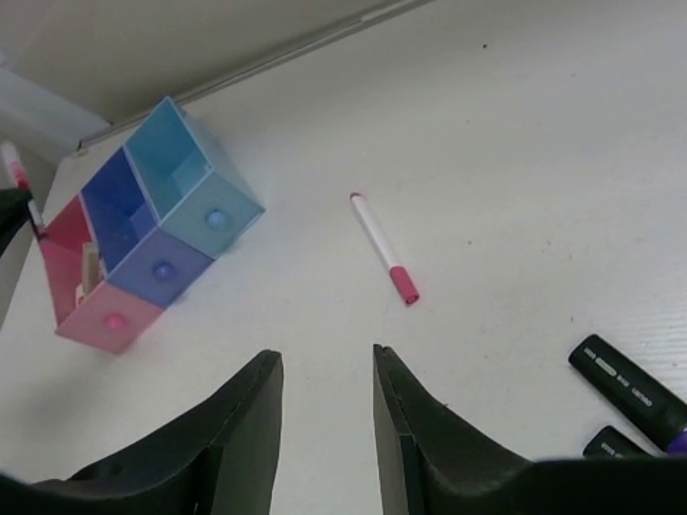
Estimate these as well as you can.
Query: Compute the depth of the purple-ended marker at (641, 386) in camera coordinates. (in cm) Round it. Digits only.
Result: 31
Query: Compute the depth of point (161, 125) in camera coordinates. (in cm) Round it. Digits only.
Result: 64
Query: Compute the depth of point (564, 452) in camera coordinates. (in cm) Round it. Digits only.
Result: 33
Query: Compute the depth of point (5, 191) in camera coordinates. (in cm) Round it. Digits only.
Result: 45
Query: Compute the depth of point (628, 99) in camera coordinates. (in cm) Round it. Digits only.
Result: 41
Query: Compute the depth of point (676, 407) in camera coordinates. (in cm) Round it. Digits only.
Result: 30
